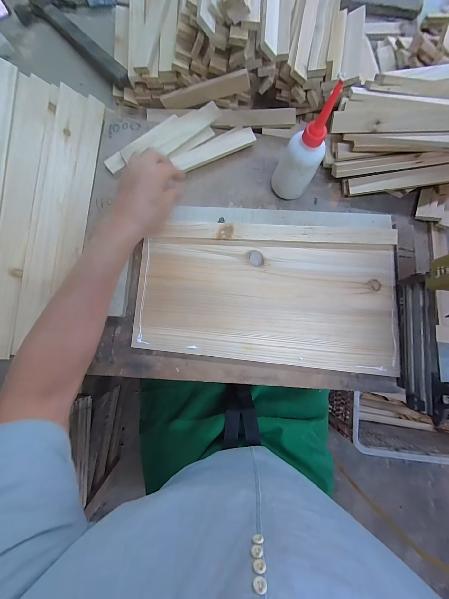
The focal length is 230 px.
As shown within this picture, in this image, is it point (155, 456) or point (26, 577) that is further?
point (155, 456)

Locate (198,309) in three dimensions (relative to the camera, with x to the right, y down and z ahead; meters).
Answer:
(-0.042, 0.017, 0.375)

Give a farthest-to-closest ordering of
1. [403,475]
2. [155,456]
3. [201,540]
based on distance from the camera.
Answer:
[403,475]
[155,456]
[201,540]

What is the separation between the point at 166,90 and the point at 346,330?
528mm

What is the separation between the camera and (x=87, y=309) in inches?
10.42

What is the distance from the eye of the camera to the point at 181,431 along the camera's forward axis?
413mm

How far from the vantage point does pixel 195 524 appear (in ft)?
0.670

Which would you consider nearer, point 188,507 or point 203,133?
point 188,507

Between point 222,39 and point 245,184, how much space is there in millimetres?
208

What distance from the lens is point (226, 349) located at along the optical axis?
1.212 ft

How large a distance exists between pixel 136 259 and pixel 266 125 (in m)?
0.344

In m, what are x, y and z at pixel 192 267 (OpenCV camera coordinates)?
(-0.052, -0.052, 0.374)

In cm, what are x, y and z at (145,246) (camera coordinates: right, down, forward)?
(-12.9, -8.6, 37.7)

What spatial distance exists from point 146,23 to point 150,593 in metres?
0.740

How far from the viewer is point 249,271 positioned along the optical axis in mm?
383

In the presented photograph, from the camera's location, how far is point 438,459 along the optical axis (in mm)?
703

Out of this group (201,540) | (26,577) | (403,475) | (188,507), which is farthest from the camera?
(403,475)

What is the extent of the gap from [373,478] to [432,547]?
1.086 ft

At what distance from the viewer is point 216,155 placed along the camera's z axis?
41.0 cm

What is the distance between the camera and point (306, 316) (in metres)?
0.381

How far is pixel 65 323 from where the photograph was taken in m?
0.245

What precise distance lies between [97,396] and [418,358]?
30.67 inches

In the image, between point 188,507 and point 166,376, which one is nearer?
point 188,507
